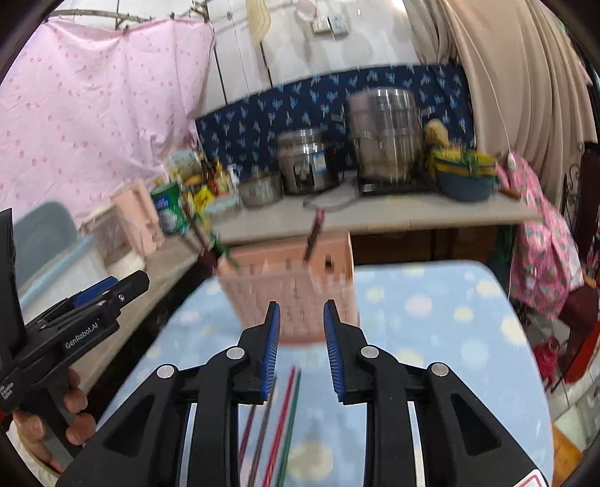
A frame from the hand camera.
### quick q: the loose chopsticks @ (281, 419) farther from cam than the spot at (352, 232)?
no

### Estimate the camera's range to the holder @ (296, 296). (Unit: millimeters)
292 mm

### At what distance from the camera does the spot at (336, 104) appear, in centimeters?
91.2 cm

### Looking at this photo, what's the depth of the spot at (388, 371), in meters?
0.064 m

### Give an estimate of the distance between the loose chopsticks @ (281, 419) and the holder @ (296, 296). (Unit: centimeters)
16.4 cm

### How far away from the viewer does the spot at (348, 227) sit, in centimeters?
60.1 cm

